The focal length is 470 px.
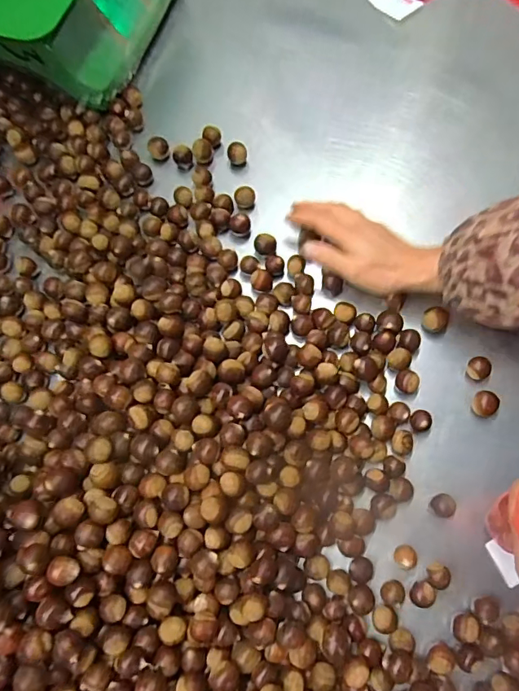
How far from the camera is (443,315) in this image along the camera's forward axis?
460mm

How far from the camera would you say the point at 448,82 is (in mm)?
582

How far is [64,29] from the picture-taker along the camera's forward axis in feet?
1.84

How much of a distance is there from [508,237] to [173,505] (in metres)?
0.35

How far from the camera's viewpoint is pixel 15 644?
345mm

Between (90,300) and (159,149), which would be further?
(159,149)

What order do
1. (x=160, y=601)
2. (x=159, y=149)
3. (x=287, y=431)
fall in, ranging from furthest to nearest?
(x=159, y=149), (x=287, y=431), (x=160, y=601)

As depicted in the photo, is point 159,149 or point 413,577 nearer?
point 413,577

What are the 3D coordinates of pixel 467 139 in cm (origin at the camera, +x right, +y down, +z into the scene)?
(23.7, -22.7, 54.5)

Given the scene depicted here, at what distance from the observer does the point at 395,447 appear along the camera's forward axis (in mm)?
427

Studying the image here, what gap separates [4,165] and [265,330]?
38.0 centimetres

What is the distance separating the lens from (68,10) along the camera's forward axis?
0.56m

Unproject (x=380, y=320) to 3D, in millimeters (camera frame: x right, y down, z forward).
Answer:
(123, -21, 468)

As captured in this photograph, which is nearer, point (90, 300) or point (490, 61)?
point (90, 300)

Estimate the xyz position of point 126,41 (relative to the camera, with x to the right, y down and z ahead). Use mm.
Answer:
(-150, -346, 602)

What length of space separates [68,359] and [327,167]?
13.78 inches

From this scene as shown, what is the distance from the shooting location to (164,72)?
0.63 metres

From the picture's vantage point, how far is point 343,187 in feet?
1.82

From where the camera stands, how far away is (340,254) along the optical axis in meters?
0.46

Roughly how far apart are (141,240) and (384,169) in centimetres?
28.0

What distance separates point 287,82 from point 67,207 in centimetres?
29.9

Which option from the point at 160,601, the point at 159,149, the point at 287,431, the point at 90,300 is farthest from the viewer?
the point at 159,149

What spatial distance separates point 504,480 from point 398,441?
0.376 feet
